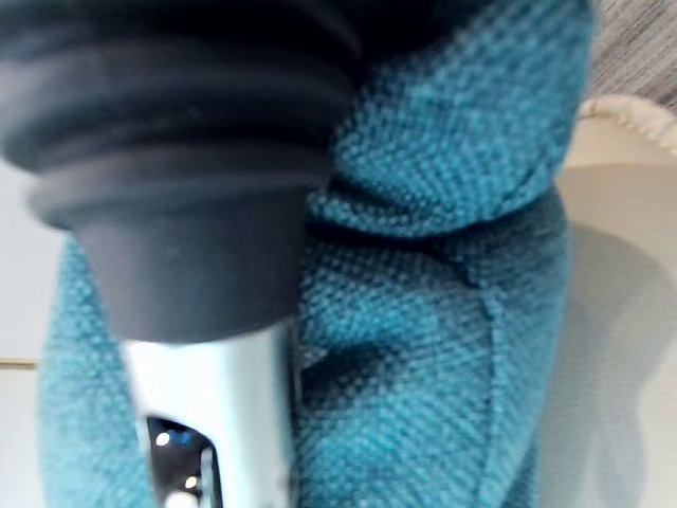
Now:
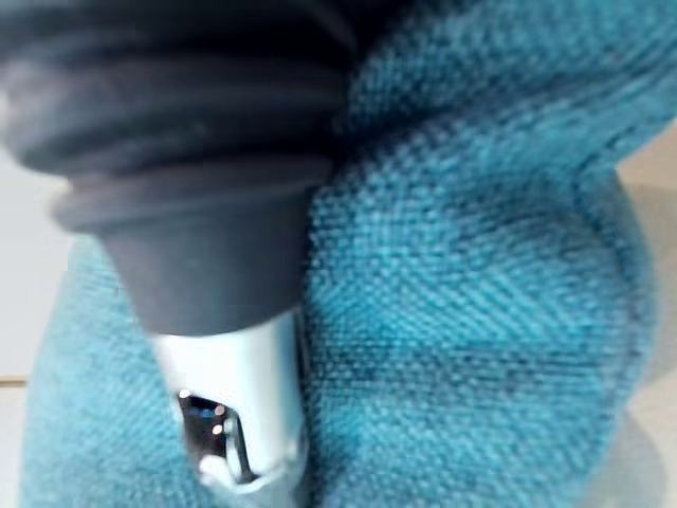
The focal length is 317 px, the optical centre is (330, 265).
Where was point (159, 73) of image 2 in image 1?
on the gripper
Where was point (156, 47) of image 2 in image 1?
on the gripper
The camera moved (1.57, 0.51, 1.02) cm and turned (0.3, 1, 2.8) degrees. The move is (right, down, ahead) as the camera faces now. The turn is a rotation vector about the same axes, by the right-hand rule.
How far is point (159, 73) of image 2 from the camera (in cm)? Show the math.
In image 1: it moves with the camera, so can't triangulate
Depth by eye ~ 5.5 cm
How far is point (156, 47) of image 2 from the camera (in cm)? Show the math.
In image 1: it moves with the camera, so can't triangulate
Depth by eye ~ 5.3 cm
